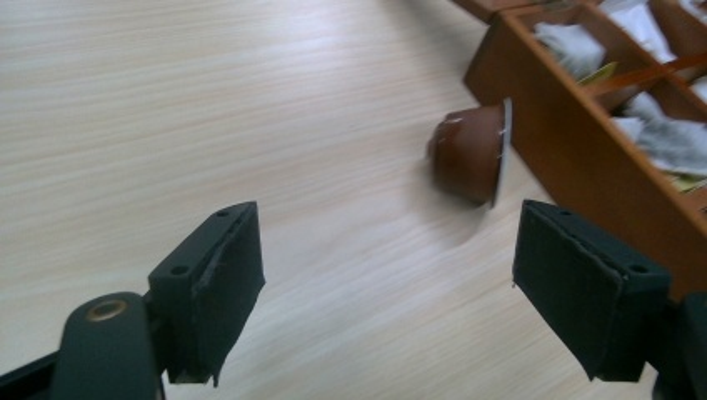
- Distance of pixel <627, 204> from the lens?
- 16.1cm
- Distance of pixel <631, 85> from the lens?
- 17.8cm
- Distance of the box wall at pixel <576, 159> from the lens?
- 17.8cm
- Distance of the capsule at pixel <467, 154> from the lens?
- 17.0cm
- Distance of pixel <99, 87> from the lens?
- 19.4cm
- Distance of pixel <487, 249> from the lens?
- 18.0cm
